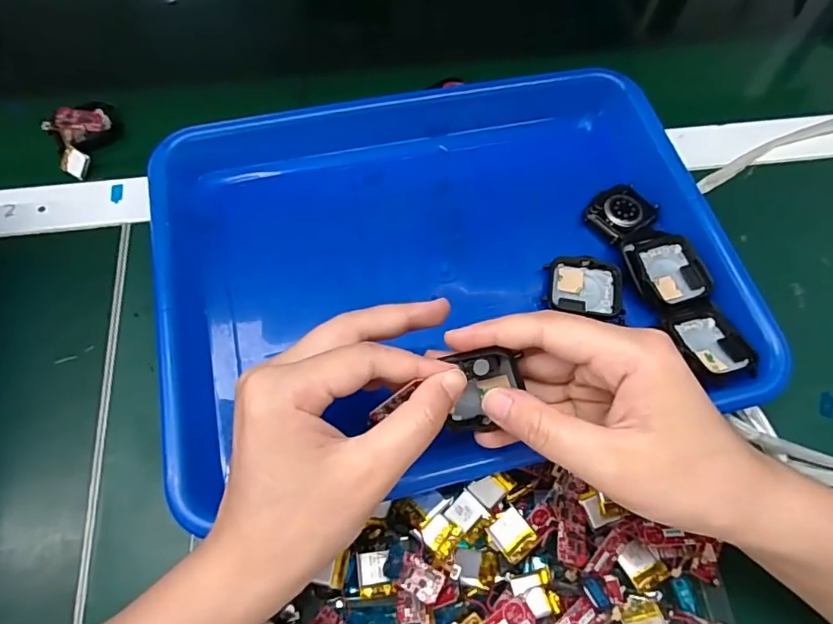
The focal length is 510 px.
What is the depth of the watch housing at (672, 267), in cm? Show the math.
Edges: (655, 233), (681, 305)
Actual size: about 4.6 cm
Size in the image = sqrt((681 - 655)^2 + (305 - 233)^2) = 77 px
Distance = focal length * actual size / size in the image = 510 * 4.6 / 77 = 30.5 cm
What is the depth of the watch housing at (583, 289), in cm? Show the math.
Edges: (546, 289), (621, 289)
Actual size: about 4.5 cm
Size in the image = 621 - 546 = 75 px
Distance = focal length * actual size / size in the image = 510 * 4.5 / 75 = 30.6 cm
